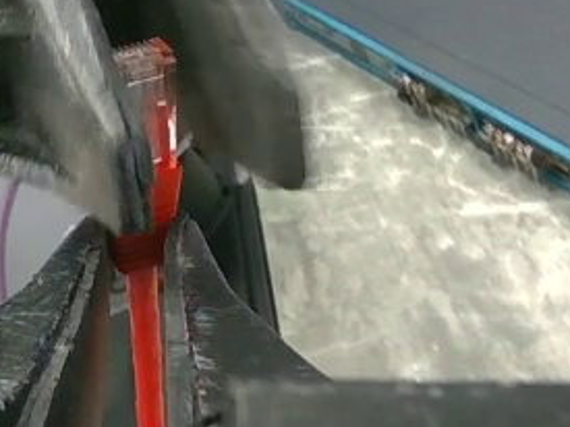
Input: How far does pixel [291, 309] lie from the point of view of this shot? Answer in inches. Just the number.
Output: 19.1
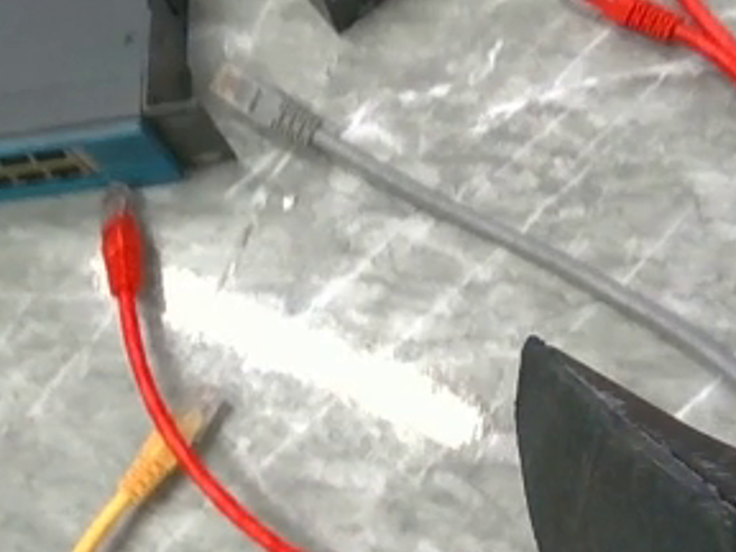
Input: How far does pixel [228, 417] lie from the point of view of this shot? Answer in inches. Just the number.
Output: 12.9
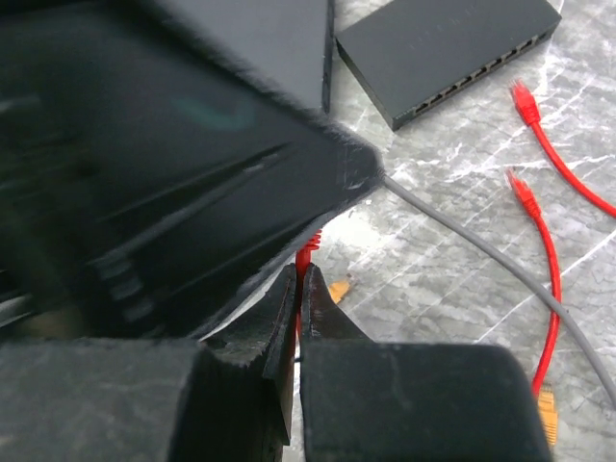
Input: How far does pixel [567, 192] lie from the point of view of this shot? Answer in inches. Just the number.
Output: 11.8
